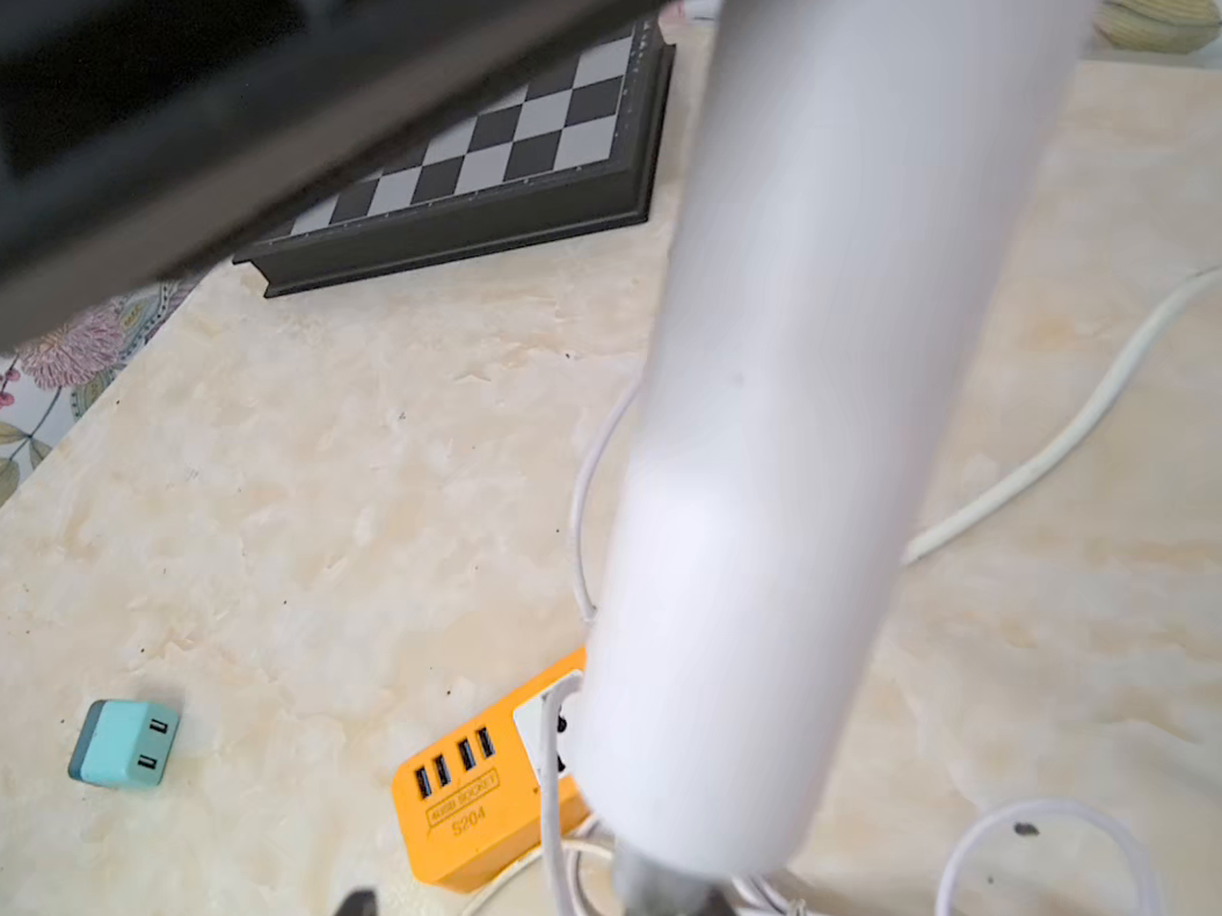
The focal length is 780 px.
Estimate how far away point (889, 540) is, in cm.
6.8
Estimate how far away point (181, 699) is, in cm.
45.0
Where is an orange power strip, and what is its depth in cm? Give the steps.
Pixel: (466, 791)
Edges: (472, 720), (538, 824)
Apparent size = sqrt((538 - 472)^2 + (824 - 720)^2) = 123 px
Real size ≈ 4.9 cm
Depth = focal length * real size / apparent size = 780 * 4.9 / 123 = 31.1 cm
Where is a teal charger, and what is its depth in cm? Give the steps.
Pixel: (126, 738)
Edges: (81, 732), (167, 755)
Apparent size = sqrt((167 - 81)^2 + (755 - 732)^2) = 89 px
Real size ≈ 4.8 cm
Depth = focal length * real size / apparent size = 780 * 4.8 / 89 = 42.1 cm
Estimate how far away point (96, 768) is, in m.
0.417
